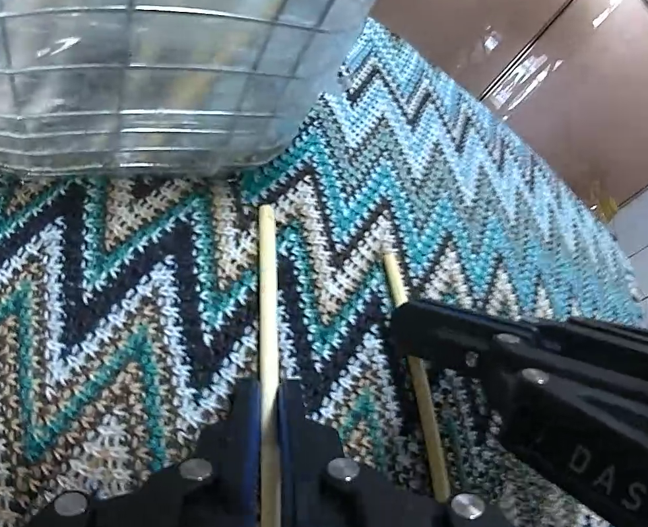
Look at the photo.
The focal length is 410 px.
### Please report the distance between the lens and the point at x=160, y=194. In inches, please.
5.1 inches

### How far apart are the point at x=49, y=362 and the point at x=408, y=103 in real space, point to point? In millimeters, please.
227 millimeters

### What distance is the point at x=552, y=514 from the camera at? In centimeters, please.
14.6 centimeters

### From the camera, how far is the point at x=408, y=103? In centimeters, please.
23.1 centimeters

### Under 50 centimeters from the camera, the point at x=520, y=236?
Yes

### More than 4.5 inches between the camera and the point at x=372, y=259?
Yes

